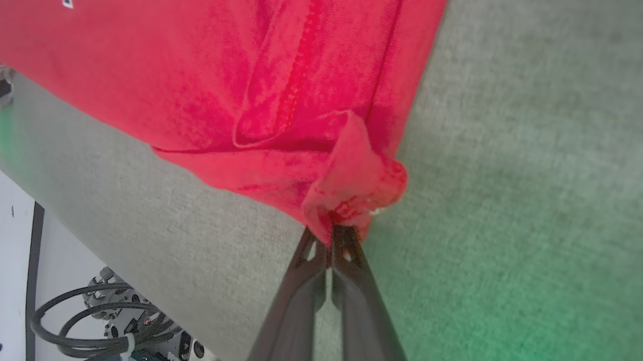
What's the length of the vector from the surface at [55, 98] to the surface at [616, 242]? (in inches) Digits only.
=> 10.9
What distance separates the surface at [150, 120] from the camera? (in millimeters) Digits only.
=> 129
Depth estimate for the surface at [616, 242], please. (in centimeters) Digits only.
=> 6.9
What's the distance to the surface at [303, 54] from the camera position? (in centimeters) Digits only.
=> 9.0
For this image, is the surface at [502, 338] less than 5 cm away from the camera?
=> Nope.
